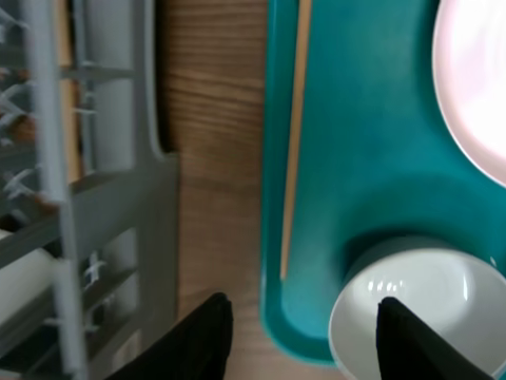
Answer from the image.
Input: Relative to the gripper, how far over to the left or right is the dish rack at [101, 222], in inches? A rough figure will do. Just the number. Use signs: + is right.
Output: -4
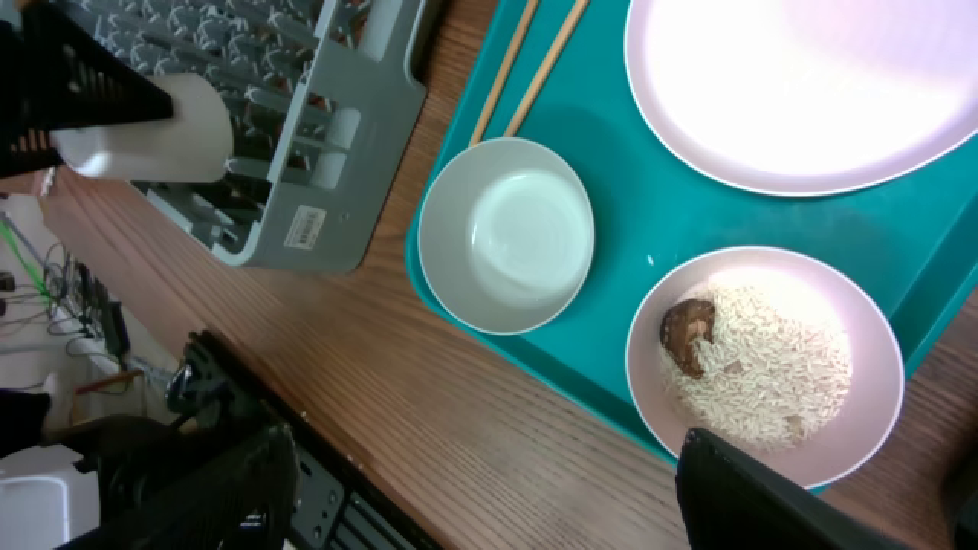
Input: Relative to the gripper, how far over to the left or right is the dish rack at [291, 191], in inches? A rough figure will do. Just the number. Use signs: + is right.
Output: -5
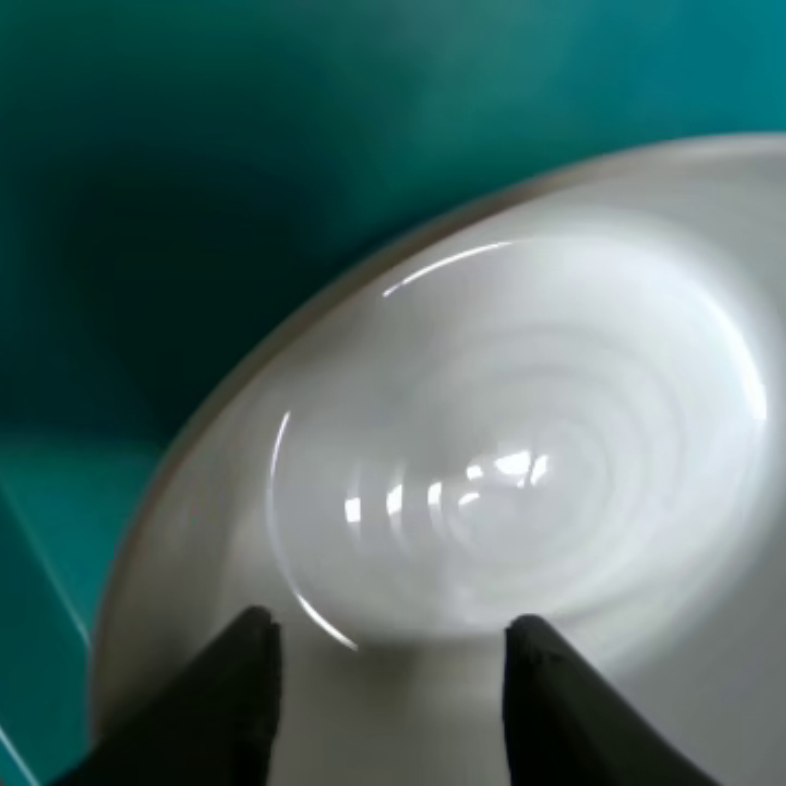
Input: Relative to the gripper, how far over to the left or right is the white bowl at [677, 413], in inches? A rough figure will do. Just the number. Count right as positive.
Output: 2
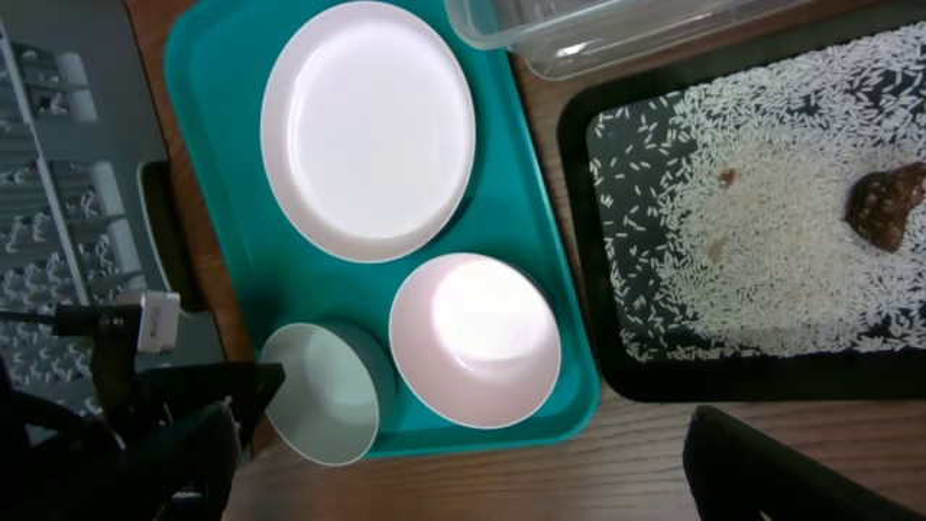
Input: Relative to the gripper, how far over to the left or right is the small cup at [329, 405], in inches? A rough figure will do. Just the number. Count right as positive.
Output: -5
